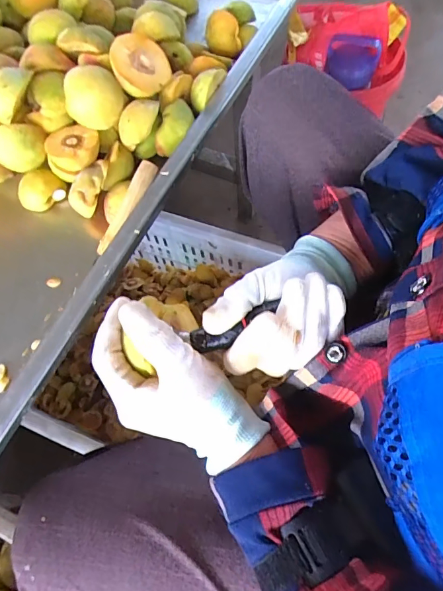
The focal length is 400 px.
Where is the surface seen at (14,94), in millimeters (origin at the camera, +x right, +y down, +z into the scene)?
(-213, -206, 414)

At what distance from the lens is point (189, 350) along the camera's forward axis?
0.280 m

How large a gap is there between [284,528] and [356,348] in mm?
127

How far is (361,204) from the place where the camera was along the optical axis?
329 mm

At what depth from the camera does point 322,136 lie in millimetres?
396

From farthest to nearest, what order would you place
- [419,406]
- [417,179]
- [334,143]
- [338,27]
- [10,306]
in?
1. [338,27]
2. [10,306]
3. [334,143]
4. [417,179]
5. [419,406]

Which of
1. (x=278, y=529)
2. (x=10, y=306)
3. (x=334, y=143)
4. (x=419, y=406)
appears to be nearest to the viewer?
(x=419, y=406)

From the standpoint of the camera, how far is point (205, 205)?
0.938m

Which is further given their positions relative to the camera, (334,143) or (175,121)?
(175,121)

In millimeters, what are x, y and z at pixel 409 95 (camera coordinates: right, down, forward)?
(492, -523, 1052)

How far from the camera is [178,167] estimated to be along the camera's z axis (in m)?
0.445

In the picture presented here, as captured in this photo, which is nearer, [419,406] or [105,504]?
[419,406]

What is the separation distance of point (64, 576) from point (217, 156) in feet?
2.452

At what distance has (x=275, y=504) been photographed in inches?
9.99

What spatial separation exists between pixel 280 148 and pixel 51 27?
321 millimetres

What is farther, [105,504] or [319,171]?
[319,171]

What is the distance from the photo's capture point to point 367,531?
262 millimetres

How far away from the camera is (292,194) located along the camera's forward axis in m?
0.426

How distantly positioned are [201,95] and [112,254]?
231 mm

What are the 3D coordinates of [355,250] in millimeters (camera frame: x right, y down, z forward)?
(114, -38, 342)

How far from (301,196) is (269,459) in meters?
0.269

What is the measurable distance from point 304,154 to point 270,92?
0.074 meters

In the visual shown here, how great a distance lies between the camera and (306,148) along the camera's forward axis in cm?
40.1
